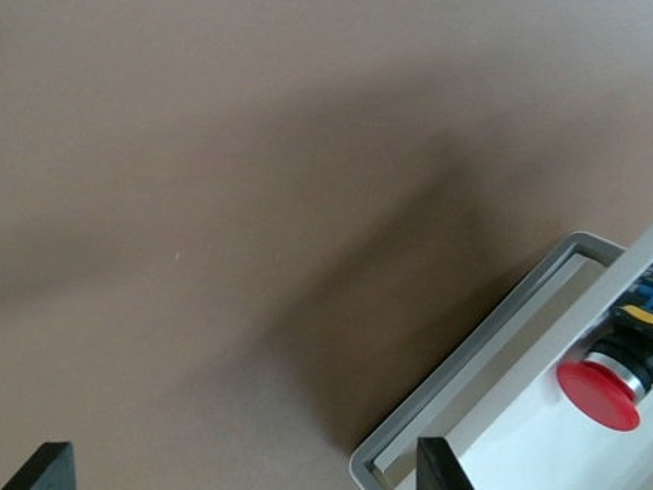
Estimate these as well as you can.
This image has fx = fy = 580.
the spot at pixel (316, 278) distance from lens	37.4 centimetres
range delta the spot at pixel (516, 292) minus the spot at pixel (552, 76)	8.8 centimetres
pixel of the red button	(617, 369)
